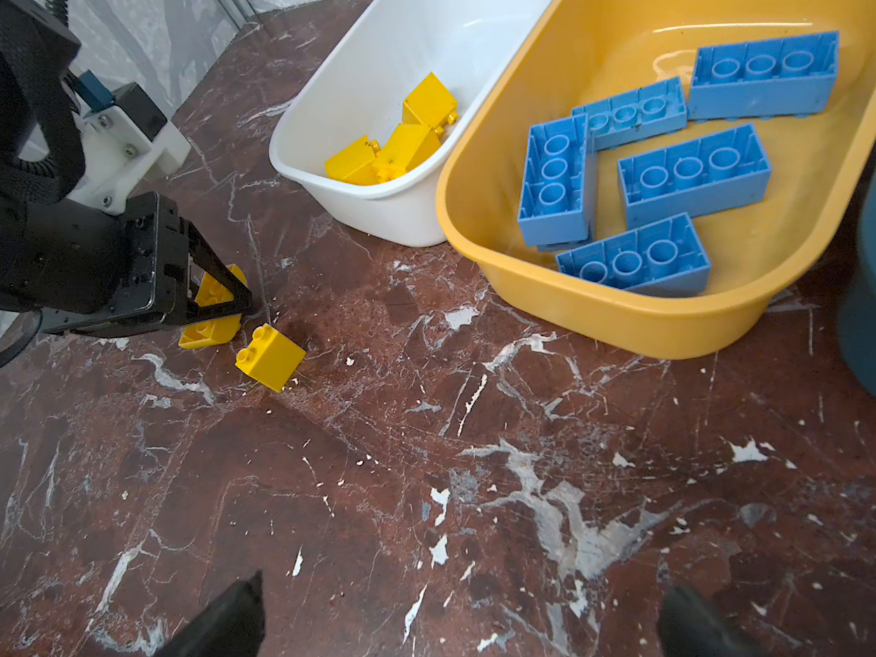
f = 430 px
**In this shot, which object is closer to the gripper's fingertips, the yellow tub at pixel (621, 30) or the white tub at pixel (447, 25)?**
the yellow tub

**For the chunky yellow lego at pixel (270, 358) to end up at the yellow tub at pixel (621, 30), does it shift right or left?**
right

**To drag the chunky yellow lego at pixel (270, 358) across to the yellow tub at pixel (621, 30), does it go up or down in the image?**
up

